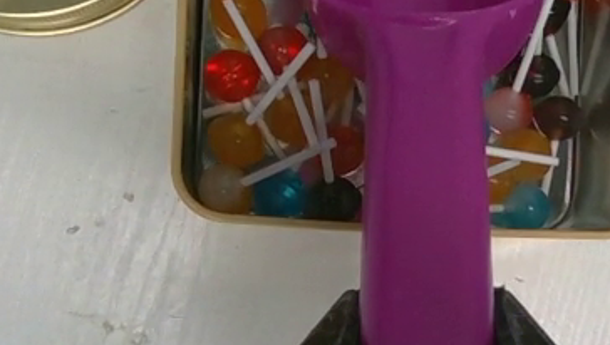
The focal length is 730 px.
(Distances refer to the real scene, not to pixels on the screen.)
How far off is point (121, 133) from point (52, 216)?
29mm

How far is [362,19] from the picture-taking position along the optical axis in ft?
0.486

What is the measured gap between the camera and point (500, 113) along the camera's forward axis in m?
0.202

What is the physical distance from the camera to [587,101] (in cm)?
20.1

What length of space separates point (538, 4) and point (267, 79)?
7.7cm

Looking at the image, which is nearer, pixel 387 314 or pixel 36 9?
pixel 387 314

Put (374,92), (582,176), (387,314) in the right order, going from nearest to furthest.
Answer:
(387,314) < (374,92) < (582,176)

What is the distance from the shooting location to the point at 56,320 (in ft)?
0.682

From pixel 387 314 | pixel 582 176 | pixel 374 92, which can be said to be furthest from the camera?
pixel 582 176

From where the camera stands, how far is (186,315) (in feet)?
0.688

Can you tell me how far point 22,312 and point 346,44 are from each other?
0.117 m

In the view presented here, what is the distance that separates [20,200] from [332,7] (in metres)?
0.106

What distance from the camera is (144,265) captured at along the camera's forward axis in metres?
0.210

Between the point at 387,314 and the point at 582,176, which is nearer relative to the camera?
the point at 387,314

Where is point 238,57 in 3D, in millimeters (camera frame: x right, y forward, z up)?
(-16, 202, 30)

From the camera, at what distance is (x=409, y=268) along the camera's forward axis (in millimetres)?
118

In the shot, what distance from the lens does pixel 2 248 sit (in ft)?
0.683

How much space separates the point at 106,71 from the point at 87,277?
5.7cm

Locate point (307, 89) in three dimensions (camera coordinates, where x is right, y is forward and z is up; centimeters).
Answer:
(0.2, 20.0, 2.2)

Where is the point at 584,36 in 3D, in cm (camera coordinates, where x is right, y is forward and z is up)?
(8.2, 20.4, 4.0)

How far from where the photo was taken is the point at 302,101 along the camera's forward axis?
20.0cm

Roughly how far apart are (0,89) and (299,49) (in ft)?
0.262
